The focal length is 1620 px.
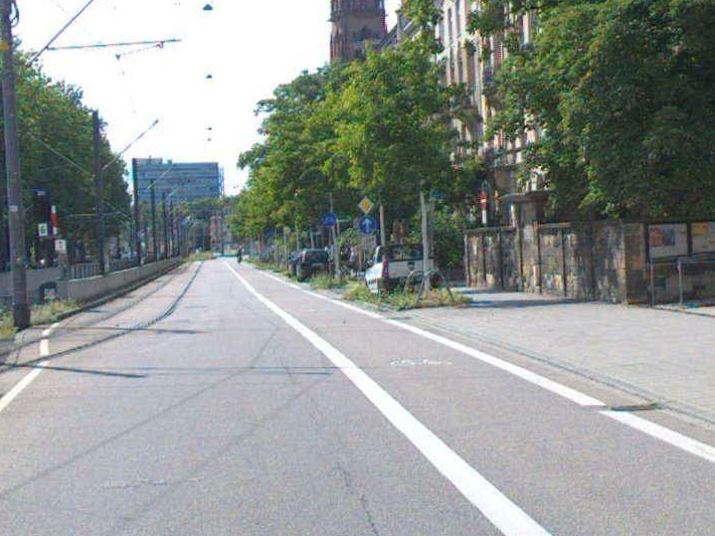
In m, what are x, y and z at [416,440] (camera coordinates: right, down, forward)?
(0.48, 1.33, 13.16)

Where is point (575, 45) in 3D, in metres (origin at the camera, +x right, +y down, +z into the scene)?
(4.54, -4.40, 33.47)

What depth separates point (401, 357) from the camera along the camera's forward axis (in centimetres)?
2220

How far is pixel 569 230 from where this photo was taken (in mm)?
39191

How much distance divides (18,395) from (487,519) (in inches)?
366

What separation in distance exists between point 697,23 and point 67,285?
76.3 ft

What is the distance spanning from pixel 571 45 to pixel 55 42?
37.8ft

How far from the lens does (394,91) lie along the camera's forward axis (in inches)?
1593

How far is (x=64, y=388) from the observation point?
1832cm

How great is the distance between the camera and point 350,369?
20.4 metres

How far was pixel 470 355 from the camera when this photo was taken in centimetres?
2271

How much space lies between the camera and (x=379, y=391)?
1746cm

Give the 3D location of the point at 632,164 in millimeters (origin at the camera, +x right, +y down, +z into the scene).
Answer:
(5613, -2015, 32886)

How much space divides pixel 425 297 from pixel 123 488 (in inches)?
1187

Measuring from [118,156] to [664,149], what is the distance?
3569 centimetres

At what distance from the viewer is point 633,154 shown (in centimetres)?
3282

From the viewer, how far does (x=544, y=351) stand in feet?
73.8
